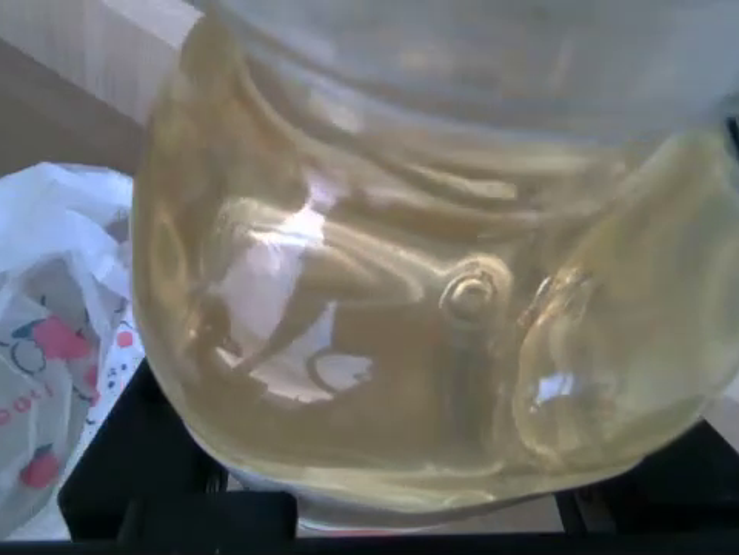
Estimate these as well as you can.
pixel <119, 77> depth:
0.482 meters
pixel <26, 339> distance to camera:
0.358 meters
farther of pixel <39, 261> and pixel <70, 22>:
pixel <70, 22>
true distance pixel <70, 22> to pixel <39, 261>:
0.255 meters
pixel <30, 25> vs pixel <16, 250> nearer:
pixel <16, 250>
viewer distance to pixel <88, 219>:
0.361 meters
